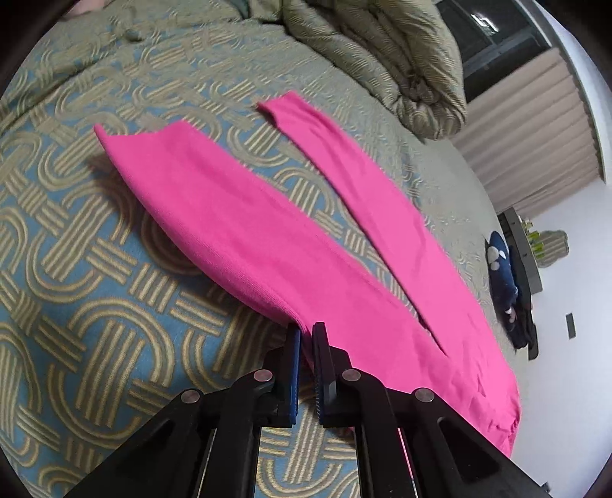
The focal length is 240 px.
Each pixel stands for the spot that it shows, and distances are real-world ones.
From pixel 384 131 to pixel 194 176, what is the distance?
0.408 meters

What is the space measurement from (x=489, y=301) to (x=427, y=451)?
1.796ft

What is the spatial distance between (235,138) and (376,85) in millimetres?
525

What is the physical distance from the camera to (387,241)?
25.2cm

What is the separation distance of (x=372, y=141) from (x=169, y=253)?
35.6 cm

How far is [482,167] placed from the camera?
68.56 inches

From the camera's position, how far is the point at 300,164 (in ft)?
0.723

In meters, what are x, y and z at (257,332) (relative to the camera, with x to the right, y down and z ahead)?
(-0.031, 0.039, 0.139)

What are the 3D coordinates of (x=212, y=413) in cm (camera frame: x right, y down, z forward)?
(-3.0, 4.6, 6.1)

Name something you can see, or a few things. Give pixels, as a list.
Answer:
- bedspread (96, 268)
- rolled olive duvet (383, 50)

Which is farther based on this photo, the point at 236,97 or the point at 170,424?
the point at 236,97

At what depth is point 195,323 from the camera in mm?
120

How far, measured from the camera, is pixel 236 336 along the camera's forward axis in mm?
131

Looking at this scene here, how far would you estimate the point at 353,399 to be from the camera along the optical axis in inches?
2.71

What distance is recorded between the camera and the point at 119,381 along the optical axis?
0.083m

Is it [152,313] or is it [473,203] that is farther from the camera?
[473,203]

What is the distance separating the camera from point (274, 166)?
0.659 ft

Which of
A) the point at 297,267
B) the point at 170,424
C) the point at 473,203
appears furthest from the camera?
the point at 473,203
